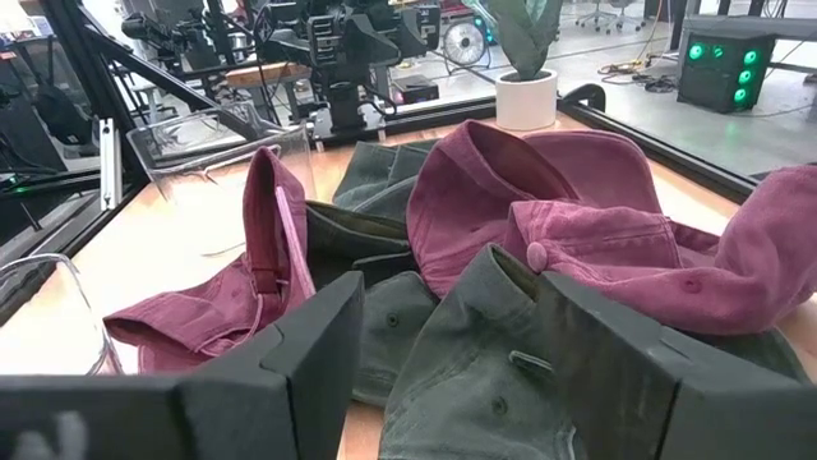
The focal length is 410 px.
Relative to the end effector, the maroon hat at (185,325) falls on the left.
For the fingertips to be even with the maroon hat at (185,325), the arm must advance 7in.
